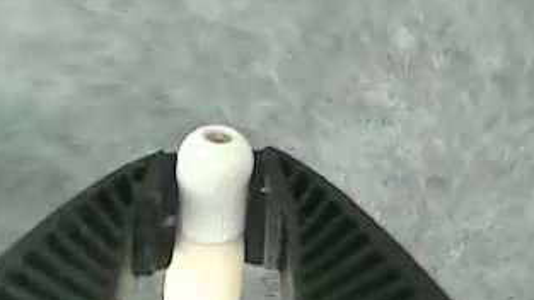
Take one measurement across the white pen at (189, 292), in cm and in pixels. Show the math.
Actual span ≈ 1.3 cm
Endpoints: (162, 290), (239, 296)
Span in pixels = √((239 - 162)² + (296 - 290)²) = 77 px
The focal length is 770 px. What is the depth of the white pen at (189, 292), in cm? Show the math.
Distance from the camera = focal length · actual span / span in pixels = 770 · 1.3 / 77 = 13.0 cm
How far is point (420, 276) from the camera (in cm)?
10.0
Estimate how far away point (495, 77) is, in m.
0.213
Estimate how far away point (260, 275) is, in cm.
23.9
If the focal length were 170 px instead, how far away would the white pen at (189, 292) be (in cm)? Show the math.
Distance from the camera = focal length · actual span / span in pixels = 170 · 1.3 / 77 = 2.9 cm
